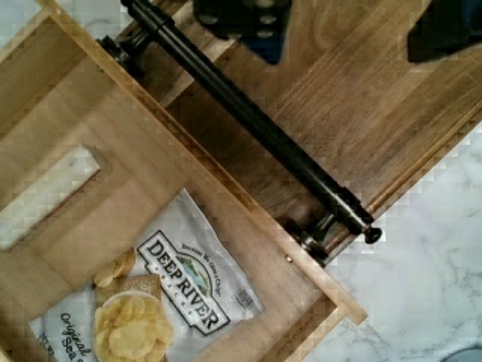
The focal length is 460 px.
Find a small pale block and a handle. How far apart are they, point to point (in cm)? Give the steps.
Small pale block: at (41, 198), depth ≈ 41.8 cm
Handle: at (252, 119), depth ≈ 38.8 cm
Gap across the image ≈ 20.1 cm
Depth gap = 41.8 - 38.8 = 3.0 cm
Distance = √(gap across the image² + depth gap²) = √(20.1² + 3.0²) = 20.3 cm
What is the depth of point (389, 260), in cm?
44.7
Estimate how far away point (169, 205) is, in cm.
43.0
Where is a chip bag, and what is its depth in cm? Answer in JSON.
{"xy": [154, 300], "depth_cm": 40.1}
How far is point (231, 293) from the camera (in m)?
0.408
